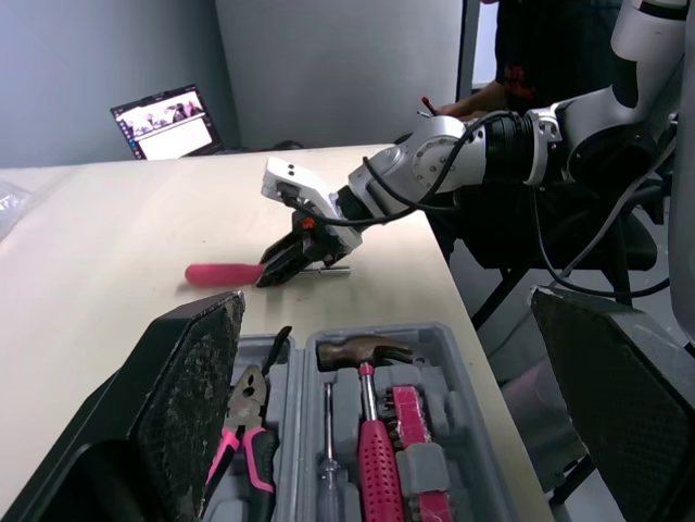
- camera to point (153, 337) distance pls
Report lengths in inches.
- I'd say 2.7 inches.
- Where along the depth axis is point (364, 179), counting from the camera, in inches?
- Approximately 15.1 inches.
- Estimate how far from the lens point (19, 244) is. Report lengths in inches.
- About 21.5 inches.
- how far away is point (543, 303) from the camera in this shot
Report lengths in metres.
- It's 0.100 metres away.
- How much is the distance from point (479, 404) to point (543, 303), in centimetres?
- Roughly 22.3 centimetres.
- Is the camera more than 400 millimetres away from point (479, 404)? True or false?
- false
